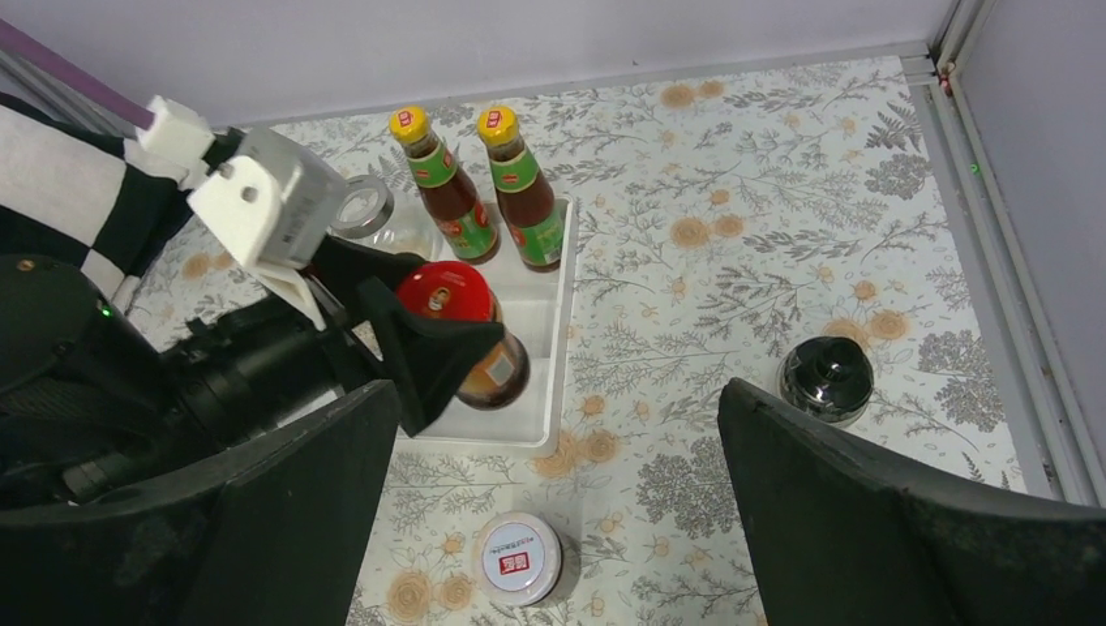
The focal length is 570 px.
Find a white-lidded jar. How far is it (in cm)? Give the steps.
Location: (517, 560)
Endpoints: (473, 556), (563, 562)
Apparent size = sqrt((563 - 473)**2 + (562 - 556)**2) = 90 px
Physical size ~ 6.2 cm
Depth = focal length * physical size / apparent size = 570 * 6.2 / 90 = 39.3 cm
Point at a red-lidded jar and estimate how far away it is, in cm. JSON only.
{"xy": [444, 292], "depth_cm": 34.8}
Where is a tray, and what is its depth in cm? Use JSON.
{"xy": [517, 429], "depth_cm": 52.4}
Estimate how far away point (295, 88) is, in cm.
78.2
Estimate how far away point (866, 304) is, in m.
0.51
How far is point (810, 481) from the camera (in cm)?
9.5
